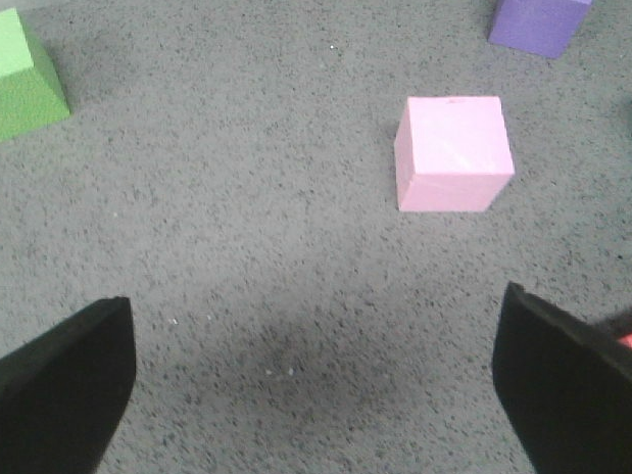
Operator: please estimate depth for the surface at (58, 444)
Robot: The surface at (58, 444) sits about 7.3 cm away.
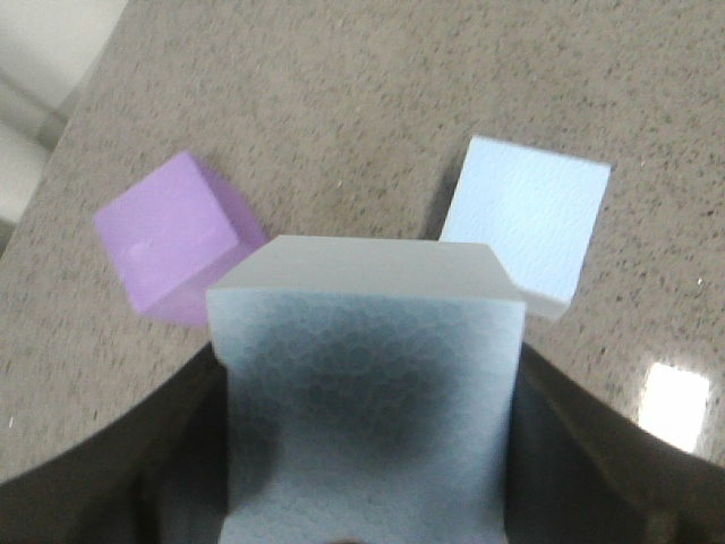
Operator: please estimate depth for the surface at (682, 231)
Robot: The surface at (682, 231) sits about 27.8 cm away.
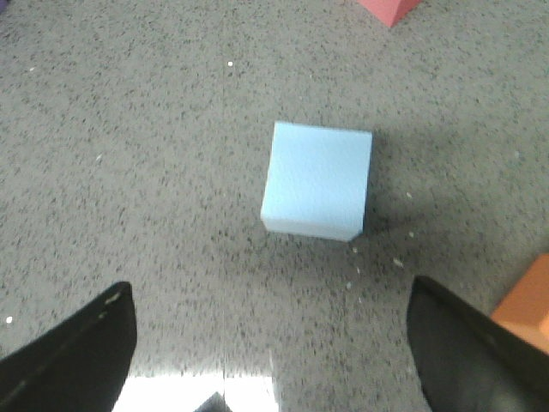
Operator: please estimate depth for the surface at (108, 329)
Robot: The surface at (108, 329) sits about 9.7 cm away.
